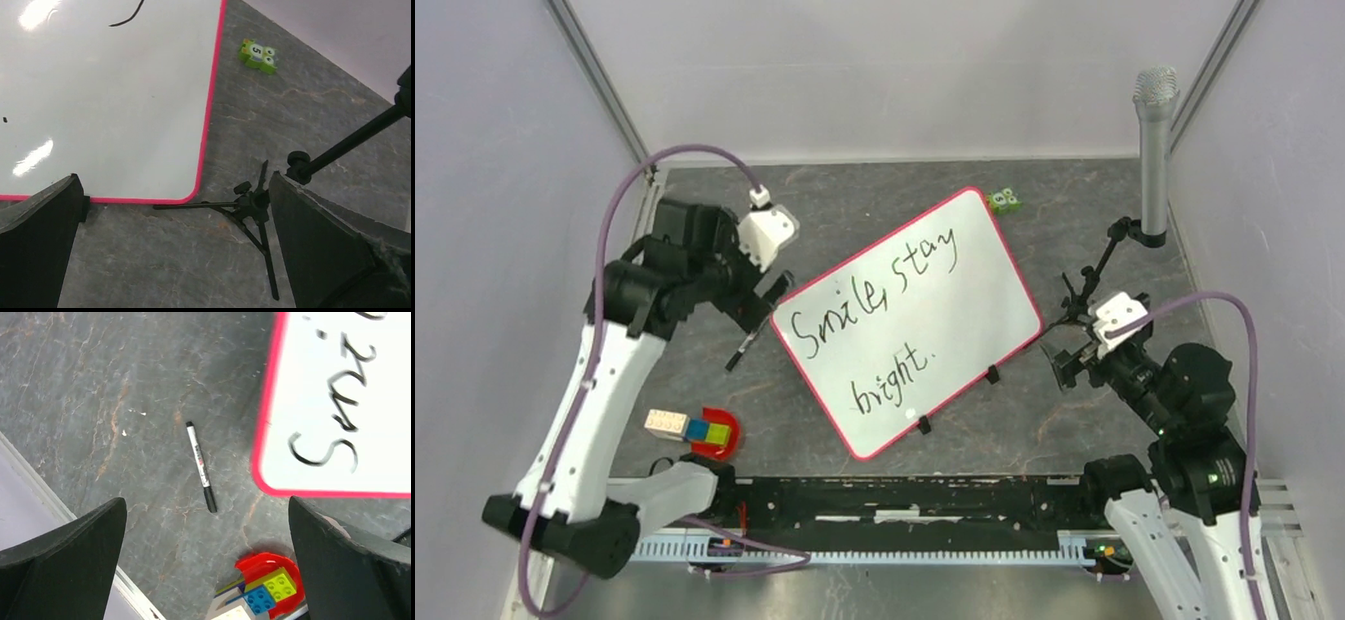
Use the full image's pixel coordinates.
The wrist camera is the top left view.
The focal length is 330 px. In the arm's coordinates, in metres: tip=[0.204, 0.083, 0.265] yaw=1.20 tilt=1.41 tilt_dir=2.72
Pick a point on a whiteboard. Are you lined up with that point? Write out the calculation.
Whiteboard: at (110, 98)
Where the gripper would land if lowered straight down: (114, 269)
Gap right in the picture: about -0.029 m
Gap up in the picture: about 0.155 m
Picture right, in the arm's axes = (cos(yaw), sin(yaw)) = (cos(1.20), sin(1.20)) = (0.362, 0.932)
Picture up, in the arm's axes = (-sin(yaw), cos(yaw)) = (-0.932, 0.362)
Move = gap right * picture right + gap up * picture up = -0.029 * (0.362, 0.932) + 0.155 * (-0.932, 0.362) = (-0.155, 0.029) m
New position = tip + move = (0.204, 0.083) + (-0.155, 0.029) = (0.049, 0.112) m
Distance to move = sqrt((-0.155)^2 + 0.029^2) = 0.158 m
Lined up (within 0.02 m)? 0.158 >= 0.02, so no
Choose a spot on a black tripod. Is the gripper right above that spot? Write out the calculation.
Black tripod: at (255, 204)
Where the gripper would land if lowered straight down: (114, 269)
Gap right in the picture: about 0.144 m
Gap up in the picture: about 0.065 m
Picture right, in the arm's axes = (cos(yaw), sin(yaw)) = (cos(1.20), sin(1.20)) = (0.362, 0.932)
Picture up, in the arm's axes = (-sin(yaw), cos(yaw)) = (-0.932, 0.362)
Move = gap right * picture right + gap up * picture up = 0.144 * (0.362, 0.932) + 0.065 * (-0.932, 0.362) = (-0.008, 0.158) m
New position = tip + move = (0.204, 0.083) + (-0.008, 0.158) = (0.196, 0.241) m
Distance to move = sqrt((-0.008)^2 + 0.158^2) = 0.158 m
Lined up (within 0.02 m)? 0.158 >= 0.02, so no
